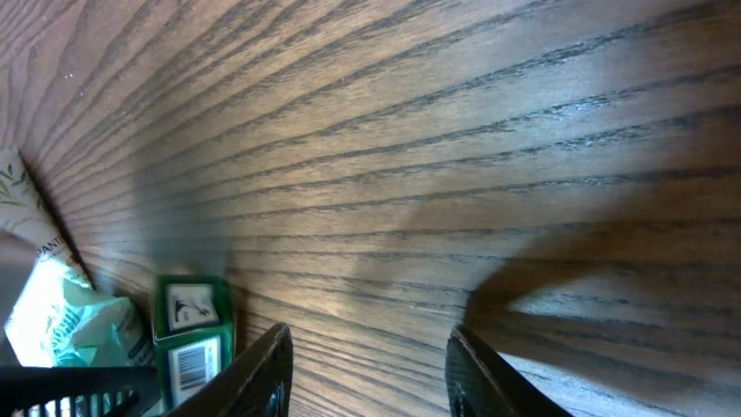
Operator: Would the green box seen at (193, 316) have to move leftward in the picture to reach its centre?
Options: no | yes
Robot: no
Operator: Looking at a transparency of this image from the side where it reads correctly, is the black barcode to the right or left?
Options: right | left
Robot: left
